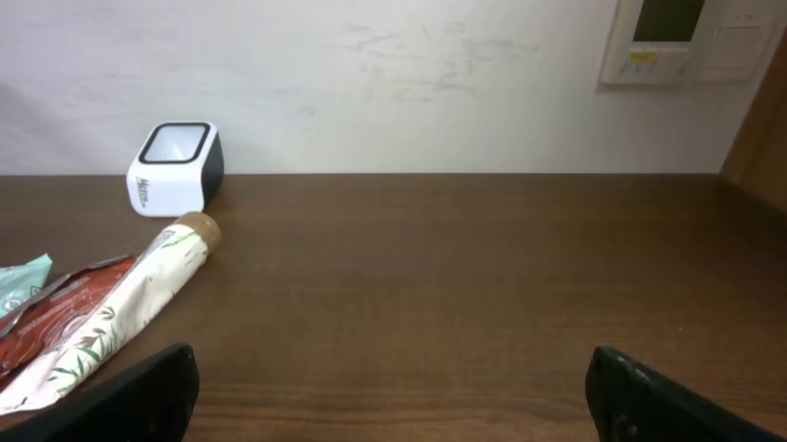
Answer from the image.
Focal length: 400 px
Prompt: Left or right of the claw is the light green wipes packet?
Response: Hmm, left.

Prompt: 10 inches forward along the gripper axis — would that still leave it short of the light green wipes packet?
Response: No.

